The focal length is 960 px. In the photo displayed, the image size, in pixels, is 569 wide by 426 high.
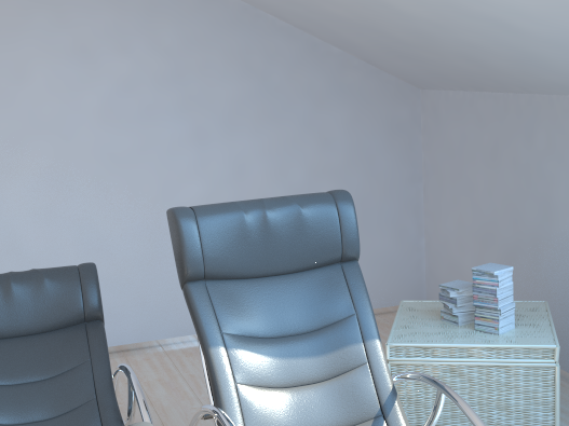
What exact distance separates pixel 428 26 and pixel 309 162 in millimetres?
1773

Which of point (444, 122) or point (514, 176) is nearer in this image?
point (514, 176)

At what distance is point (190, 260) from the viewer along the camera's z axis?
359cm

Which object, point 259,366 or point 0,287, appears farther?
point 0,287

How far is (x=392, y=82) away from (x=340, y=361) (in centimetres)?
317

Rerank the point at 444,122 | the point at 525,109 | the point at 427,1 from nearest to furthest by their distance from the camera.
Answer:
the point at 427,1 → the point at 525,109 → the point at 444,122

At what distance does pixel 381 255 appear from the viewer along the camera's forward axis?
653 cm

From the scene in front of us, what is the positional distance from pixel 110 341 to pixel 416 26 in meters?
2.76

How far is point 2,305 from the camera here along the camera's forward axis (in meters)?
4.00

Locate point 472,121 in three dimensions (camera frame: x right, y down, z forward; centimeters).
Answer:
(113, -55, 583)

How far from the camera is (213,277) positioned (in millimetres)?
3649

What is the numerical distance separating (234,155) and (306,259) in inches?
96.3

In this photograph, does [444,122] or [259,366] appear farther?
[444,122]

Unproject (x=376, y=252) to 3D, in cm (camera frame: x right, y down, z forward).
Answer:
(62, 27, 652)

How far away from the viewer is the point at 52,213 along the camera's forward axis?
5794 mm

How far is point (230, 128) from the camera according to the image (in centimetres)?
607

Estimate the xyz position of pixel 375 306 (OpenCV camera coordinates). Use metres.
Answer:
(0.62, 0.64, 6.57)

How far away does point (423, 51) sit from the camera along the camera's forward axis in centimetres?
526

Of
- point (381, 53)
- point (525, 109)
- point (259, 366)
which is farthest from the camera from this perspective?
point (381, 53)

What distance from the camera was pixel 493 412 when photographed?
4.23 meters

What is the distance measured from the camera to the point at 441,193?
20.7ft

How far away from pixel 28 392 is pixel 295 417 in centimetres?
110

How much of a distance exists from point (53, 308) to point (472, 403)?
1882 millimetres
